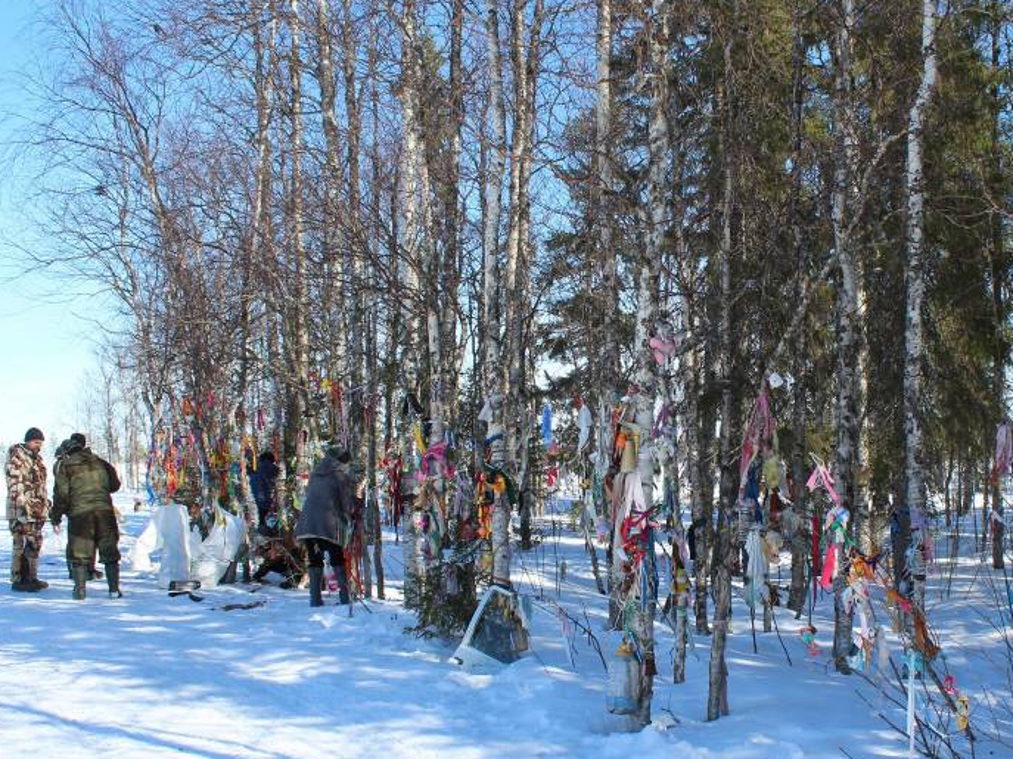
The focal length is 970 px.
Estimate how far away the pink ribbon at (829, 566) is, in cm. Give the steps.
Opposite edges: (834, 544), (826, 589)
Real span ~ 29.7 cm
Span in pixels = sqrt((834 - 826)**2 + (589 - 544)**2) = 46 px
Depth = focal length * real span / span in pixels = 970 * 29.7 / 46 = 626.3 cm
